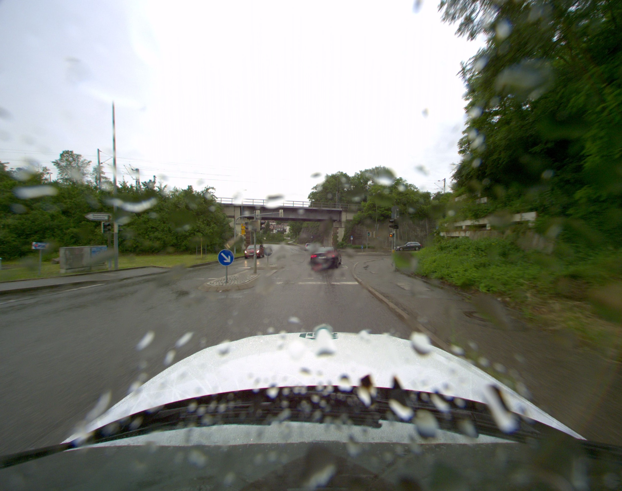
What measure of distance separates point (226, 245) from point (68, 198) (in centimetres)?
1942

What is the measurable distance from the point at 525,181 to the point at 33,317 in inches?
644

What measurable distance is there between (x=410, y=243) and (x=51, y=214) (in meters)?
48.1

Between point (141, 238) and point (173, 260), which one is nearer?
point (173, 260)

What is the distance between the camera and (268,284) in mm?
8851

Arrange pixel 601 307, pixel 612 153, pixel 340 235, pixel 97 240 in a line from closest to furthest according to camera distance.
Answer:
pixel 601 307
pixel 612 153
pixel 97 240
pixel 340 235

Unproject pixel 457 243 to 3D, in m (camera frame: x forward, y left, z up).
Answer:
(11.27, -6.89, 0.02)

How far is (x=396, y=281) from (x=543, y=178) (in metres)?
7.02

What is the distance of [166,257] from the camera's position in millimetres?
25702

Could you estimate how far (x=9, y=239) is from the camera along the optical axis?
22416 mm

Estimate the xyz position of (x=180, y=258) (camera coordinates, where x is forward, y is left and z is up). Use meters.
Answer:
(25.10, 14.57, -1.49)

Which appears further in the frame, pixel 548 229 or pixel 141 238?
pixel 141 238

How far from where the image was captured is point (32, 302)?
22.3 feet

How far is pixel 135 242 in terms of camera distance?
27393mm

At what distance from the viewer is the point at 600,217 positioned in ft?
21.0

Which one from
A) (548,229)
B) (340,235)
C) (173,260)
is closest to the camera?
(548,229)

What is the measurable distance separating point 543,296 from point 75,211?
39767mm

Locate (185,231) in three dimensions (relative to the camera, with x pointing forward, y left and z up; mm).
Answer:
(30185, 16784, 1554)

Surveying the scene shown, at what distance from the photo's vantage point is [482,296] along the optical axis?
6000 millimetres

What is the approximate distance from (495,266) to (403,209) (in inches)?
1527

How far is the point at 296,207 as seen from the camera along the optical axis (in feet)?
151

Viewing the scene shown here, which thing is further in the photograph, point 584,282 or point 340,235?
point 340,235

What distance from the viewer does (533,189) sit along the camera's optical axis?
29.6 ft
